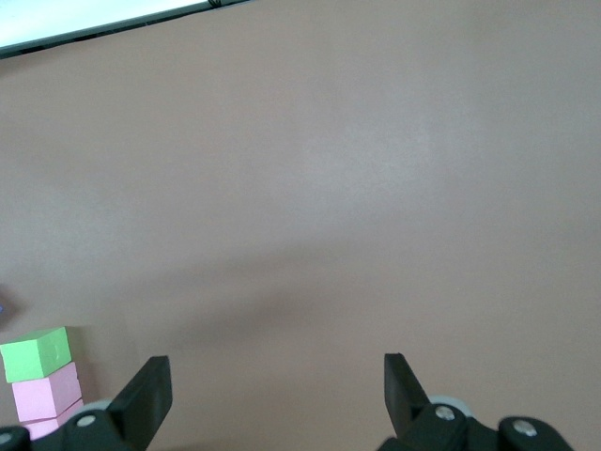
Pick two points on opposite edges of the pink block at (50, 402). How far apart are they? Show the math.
True size ≈ 6.2 cm
Edge pixels: (42, 379), (56, 416)
Size in pixels = √((56 - 42)² + (416 - 379)²) = 40 px
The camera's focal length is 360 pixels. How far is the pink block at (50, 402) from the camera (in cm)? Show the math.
Depth = focal length × true size / size in pixels = 360 × 6.2 / 40 = 55.8 cm
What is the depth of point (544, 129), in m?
0.545
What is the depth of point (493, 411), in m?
0.574
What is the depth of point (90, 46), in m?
0.576
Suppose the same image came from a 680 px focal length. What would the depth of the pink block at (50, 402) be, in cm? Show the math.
Depth = focal length × true size / size in pixels = 680 × 6.2 / 40 = 105.4 cm
